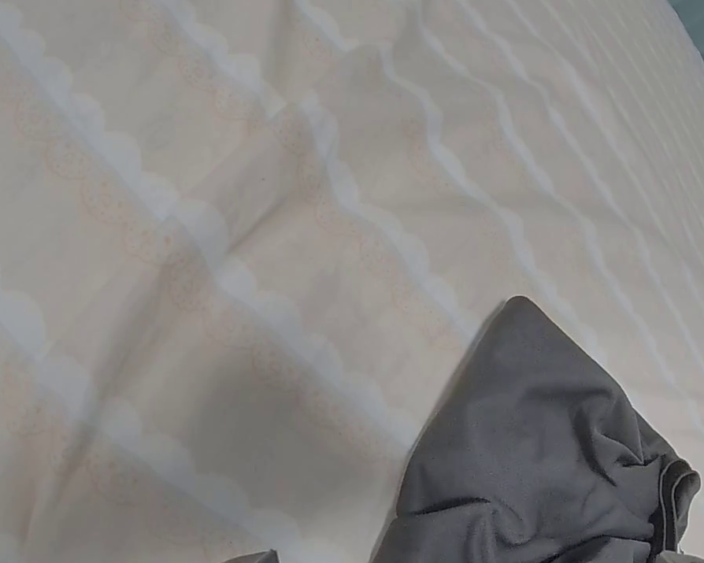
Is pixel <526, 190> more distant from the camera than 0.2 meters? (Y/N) Y
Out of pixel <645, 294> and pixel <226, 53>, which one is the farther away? pixel <645, 294>
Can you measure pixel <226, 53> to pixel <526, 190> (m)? 0.214
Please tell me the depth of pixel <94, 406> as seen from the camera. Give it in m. 0.147
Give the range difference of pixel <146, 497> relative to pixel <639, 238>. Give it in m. -0.209
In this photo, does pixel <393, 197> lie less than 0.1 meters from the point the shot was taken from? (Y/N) N
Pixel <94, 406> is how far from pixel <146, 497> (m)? 0.040
